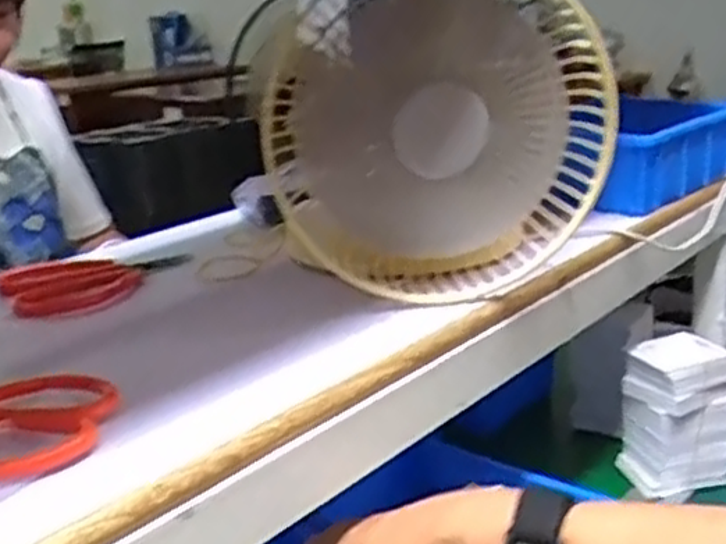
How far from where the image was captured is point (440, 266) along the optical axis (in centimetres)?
56.1

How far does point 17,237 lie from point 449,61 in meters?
0.674

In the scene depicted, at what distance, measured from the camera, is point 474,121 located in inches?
19.66

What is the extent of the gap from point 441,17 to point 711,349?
386 mm

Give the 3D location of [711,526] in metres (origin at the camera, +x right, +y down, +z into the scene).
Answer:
(0.148, 0.108, 0.380)

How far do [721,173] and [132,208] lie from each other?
0.786 meters

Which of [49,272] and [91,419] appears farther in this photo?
[49,272]

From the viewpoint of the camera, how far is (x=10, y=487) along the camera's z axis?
1.171 ft

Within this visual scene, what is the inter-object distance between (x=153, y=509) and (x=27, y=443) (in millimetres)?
64

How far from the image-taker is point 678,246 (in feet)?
2.328

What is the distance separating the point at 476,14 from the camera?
0.523 metres

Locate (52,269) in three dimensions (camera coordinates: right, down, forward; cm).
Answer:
(-20.5, -0.2, 60.2)

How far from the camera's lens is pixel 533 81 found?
1.752ft

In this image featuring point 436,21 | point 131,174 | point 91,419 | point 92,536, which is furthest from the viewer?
point 131,174

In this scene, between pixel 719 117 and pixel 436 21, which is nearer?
pixel 436 21

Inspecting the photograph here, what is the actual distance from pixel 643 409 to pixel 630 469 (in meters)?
0.059

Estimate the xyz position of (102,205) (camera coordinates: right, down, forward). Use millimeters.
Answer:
(-350, -90, 1222)

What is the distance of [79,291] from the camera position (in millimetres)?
583

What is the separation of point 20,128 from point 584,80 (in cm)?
79.8

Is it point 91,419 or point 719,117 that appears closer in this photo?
point 91,419

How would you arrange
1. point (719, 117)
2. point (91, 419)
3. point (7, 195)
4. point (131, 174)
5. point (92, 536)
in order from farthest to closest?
point (131, 174) → point (7, 195) → point (719, 117) → point (91, 419) → point (92, 536)

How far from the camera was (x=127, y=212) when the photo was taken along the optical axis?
4.112ft

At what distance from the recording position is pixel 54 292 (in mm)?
576
